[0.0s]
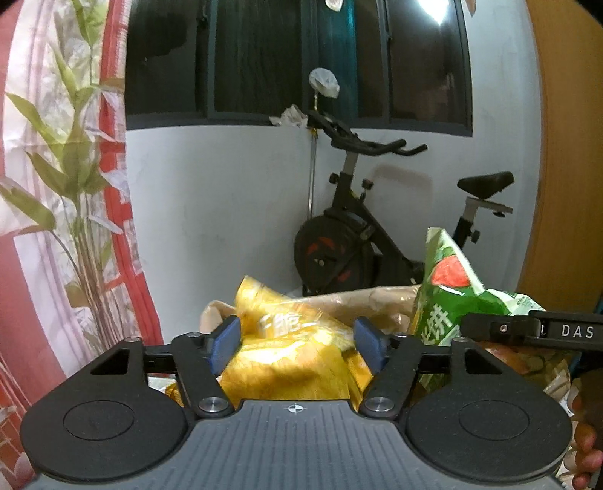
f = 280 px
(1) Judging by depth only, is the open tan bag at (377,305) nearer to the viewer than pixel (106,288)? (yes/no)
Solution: yes
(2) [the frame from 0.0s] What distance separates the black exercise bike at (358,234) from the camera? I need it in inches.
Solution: 48.5 inches
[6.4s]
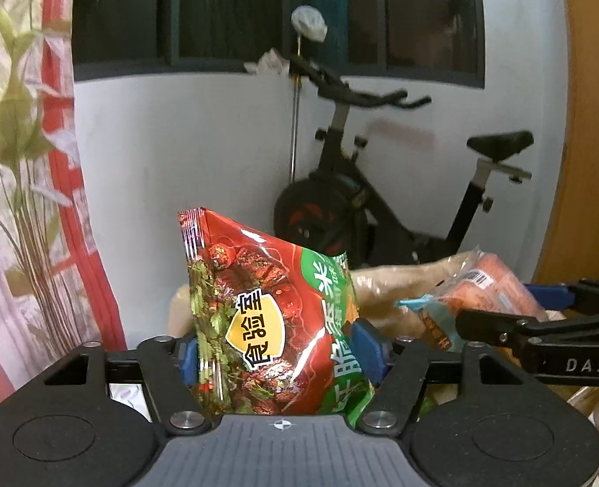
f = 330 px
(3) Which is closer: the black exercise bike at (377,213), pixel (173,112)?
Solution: pixel (173,112)
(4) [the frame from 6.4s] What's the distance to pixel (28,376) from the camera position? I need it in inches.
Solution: 14.3 inches
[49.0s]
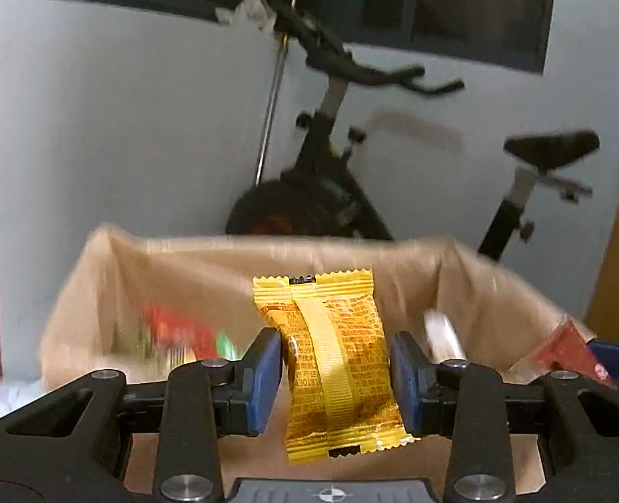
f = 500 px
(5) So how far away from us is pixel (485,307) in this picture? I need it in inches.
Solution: 14.0 inches
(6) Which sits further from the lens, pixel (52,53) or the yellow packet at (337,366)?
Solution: pixel (52,53)
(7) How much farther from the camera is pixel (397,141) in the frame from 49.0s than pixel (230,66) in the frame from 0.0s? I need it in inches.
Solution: 12.9 inches
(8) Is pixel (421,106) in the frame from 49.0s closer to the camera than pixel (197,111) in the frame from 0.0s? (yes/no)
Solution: no
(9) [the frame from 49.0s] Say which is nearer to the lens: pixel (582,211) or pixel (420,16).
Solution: pixel (582,211)
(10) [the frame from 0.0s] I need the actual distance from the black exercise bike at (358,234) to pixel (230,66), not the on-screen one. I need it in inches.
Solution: 42.7 inches
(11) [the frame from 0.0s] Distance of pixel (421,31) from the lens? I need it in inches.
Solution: 41.1 inches
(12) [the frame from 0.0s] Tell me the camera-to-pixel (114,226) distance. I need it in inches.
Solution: 21.5 inches
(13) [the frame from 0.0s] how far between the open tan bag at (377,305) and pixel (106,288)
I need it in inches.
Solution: 21.6 inches
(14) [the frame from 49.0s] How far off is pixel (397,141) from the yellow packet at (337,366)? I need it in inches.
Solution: 57.2 inches
